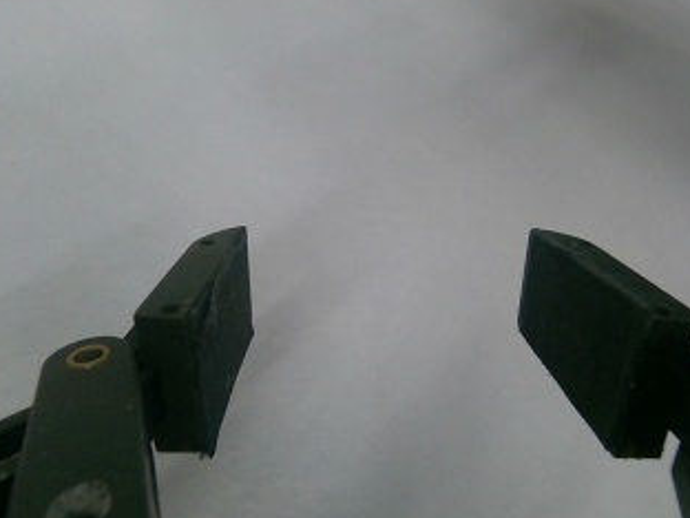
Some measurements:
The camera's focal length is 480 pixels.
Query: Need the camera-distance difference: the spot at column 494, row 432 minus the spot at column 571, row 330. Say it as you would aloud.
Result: seven centimetres
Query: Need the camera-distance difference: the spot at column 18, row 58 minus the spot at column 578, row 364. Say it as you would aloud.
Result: six centimetres
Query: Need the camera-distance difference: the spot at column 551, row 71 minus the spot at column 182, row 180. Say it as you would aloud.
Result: nine centimetres
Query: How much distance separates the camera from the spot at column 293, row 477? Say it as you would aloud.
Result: thirteen centimetres
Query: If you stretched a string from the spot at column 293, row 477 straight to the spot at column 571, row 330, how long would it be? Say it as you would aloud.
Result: nine centimetres
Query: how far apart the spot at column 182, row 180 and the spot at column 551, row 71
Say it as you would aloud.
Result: nineteen centimetres
